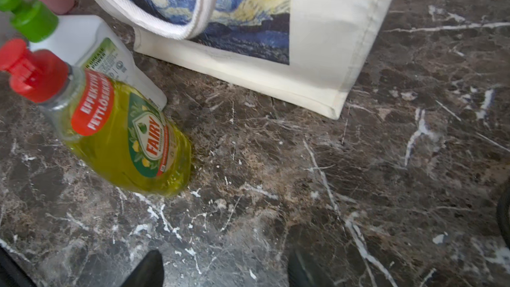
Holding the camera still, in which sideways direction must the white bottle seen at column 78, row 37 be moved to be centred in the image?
right
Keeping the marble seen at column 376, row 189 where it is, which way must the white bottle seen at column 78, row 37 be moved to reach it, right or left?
right
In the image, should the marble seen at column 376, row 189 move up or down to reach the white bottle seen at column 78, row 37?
up
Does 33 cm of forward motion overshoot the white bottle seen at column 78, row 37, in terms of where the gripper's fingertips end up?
yes
